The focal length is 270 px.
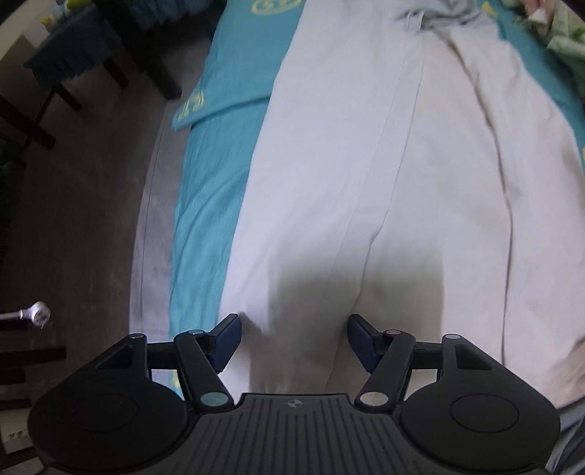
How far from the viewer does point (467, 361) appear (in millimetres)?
76

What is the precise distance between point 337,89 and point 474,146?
0.394 feet

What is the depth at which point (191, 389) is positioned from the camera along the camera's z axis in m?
0.064

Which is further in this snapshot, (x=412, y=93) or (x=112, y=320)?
(x=112, y=320)

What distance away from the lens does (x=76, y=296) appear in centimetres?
66.0

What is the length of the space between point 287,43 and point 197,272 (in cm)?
26.1

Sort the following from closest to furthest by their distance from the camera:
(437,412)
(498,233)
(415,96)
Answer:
(437,412) → (498,233) → (415,96)

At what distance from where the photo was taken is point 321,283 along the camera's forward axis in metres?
0.157

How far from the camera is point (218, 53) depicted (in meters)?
0.273

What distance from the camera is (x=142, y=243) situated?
0.653 metres

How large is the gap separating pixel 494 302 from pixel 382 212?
0.347 ft

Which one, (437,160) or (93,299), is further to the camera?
(93,299)

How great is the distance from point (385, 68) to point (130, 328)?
765mm

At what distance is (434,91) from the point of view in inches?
7.07

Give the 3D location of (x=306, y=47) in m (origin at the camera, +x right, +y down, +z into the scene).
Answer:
(0.011, -0.202, 0.209)

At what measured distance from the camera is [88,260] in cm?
67.2

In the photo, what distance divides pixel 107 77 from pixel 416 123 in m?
1.361

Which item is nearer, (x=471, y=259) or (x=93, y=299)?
(x=471, y=259)

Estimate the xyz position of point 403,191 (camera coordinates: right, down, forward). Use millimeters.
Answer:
(75, -44, 175)

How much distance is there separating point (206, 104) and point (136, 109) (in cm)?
80.1

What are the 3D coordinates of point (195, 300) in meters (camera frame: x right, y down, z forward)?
(-0.078, 0.036, 0.200)

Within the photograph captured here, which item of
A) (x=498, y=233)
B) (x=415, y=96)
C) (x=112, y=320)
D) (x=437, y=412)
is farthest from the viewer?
(x=112, y=320)

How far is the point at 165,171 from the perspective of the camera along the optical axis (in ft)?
2.254
